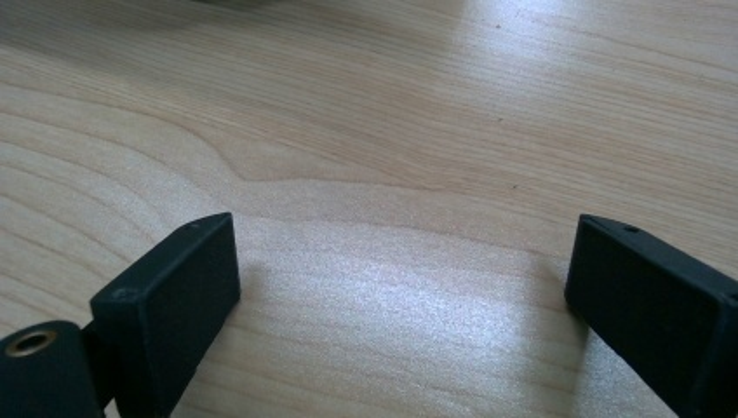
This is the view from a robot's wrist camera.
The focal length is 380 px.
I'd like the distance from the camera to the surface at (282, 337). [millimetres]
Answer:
94 mm from the camera.
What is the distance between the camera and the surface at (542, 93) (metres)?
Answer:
Approximately 0.133 m.
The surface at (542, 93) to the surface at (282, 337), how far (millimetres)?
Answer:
approx 117 mm
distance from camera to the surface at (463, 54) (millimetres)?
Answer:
Roughly 141 mm from the viewpoint.
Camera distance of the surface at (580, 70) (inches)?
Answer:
I'd estimate 5.4 in.
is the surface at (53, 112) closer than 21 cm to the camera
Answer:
yes
